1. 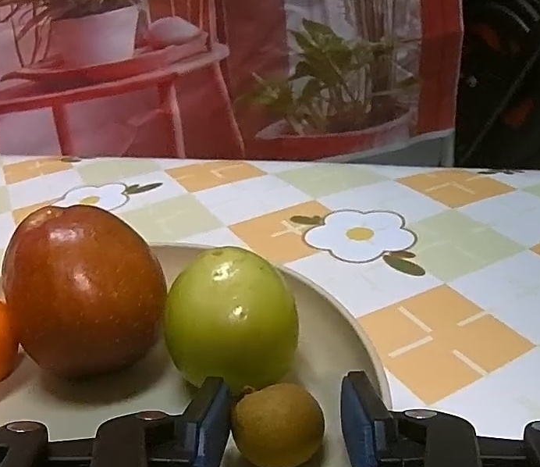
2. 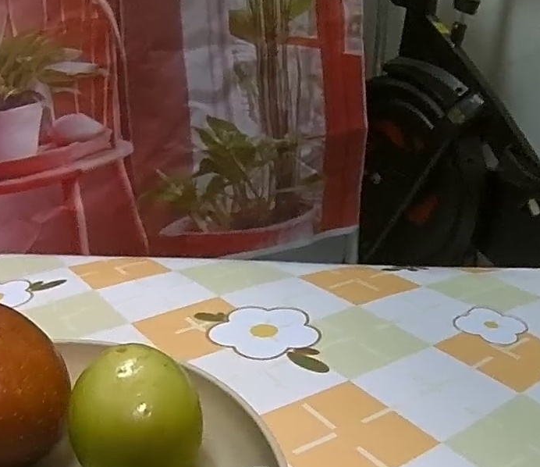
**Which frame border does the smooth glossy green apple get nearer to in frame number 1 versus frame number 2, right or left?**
right

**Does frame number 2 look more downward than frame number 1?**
no

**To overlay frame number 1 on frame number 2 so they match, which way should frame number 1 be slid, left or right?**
left

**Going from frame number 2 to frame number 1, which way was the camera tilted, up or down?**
down

